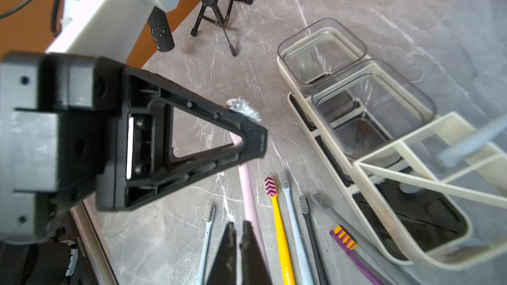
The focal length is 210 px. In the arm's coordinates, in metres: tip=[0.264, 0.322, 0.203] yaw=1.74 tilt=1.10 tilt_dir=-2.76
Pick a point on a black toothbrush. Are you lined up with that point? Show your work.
Black toothbrush: at (323, 279)
Where the gripper would land if lowered straight down: (298, 252)
Error right in the picture ≈ 0.021 m
Error up in the picture ≈ -0.023 m
Picture right, in the arm's axes = (cos(yaw), sin(yaw)) = (cos(1.74), sin(1.74)) = (-0.168, 0.986)
Picture up, in the arm's axes = (-sin(yaw), cos(yaw)) = (-0.986, -0.168)
Move = error right × picture right + error up × picture up = 0.021 × (-0.168, 0.986) + (-0.023) × (-0.986, -0.168) = (0.019, 0.025) m
New position = tip + move = (0.264, 0.322) + (0.019, 0.025) = (0.283, 0.347) m
Length of the move = √(0.019² + 0.025²) = 0.031 m
Lined up (within 0.02 m)? 0.031 ≥ 0.02, so no
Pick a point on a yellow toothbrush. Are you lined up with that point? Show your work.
Yellow toothbrush: at (270, 182)
Where the gripper would land if lowered straight down: (298, 252)
Error right in the picture ≈ -0.024 m
Error up in the picture ≈ 0.073 m
Picture right, in the arm's axes = (cos(yaw), sin(yaw)) = (cos(1.74), sin(1.74)) = (-0.168, 0.986)
Picture up, in the arm's axes = (-sin(yaw), cos(yaw)) = (-0.986, -0.168)
Move = error right × picture right + error up × picture up = -0.024 × (-0.168, 0.986) + 0.073 × (-0.986, -0.168) = (-0.068, -0.036) m
New position = tip + move = (0.264, 0.322) + (-0.068, -0.036) = (0.196, 0.286) m
Length of the move = √((-0.068)² + (-0.036)²) = 0.077 m
Lined up (within 0.02 m)? 0.077 ≥ 0.02, so no
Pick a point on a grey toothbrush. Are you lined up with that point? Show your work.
Grey toothbrush: at (209, 214)
Where the gripper would land if lowered straight down: (298, 252)
Error right in the picture ≈ -0.120 m
Error up in the picture ≈ 0.044 m
Picture right, in the arm's axes = (cos(yaw), sin(yaw)) = (cos(1.74), sin(1.74)) = (-0.168, 0.986)
Picture up, in the arm's axes = (-sin(yaw), cos(yaw)) = (-0.986, -0.168)
Move = error right × picture right + error up × picture up = -0.120 × (-0.168, 0.986) + 0.044 × (-0.986, -0.168) = (-0.023, -0.126) m
New position = tip + move = (0.264, 0.322) + (-0.023, -0.126) = (0.241, 0.196) m
Length of the move = √((-0.023)² + (-0.126)²) = 0.128 m
Lined up (within 0.02 m)? 0.128 ≥ 0.02, so no
